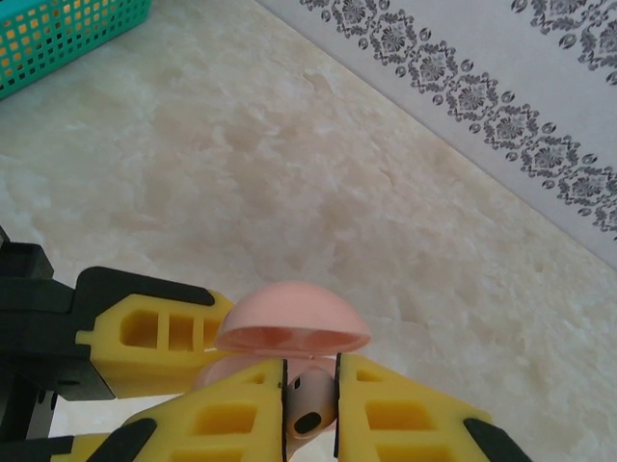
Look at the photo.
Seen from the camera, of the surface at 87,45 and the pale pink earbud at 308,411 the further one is the surface at 87,45.
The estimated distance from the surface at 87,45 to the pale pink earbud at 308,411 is 0.447 meters.
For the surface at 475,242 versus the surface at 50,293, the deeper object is the surface at 475,242.
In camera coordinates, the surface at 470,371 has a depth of 0.387 meters.
